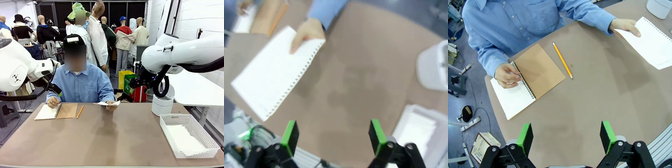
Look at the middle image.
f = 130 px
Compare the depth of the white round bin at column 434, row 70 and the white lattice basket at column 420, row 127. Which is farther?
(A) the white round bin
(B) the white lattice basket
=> (B) the white lattice basket
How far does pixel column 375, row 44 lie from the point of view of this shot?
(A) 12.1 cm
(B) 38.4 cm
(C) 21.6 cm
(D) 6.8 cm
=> (B) 38.4 cm
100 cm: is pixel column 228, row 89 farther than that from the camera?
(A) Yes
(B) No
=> (B) No
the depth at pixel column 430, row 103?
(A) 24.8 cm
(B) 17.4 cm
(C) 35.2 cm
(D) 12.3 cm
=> (C) 35.2 cm
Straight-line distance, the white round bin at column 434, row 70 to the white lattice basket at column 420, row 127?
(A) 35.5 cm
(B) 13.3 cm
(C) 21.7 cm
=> (C) 21.7 cm
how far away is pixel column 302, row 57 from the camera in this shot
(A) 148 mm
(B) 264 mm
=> (B) 264 mm
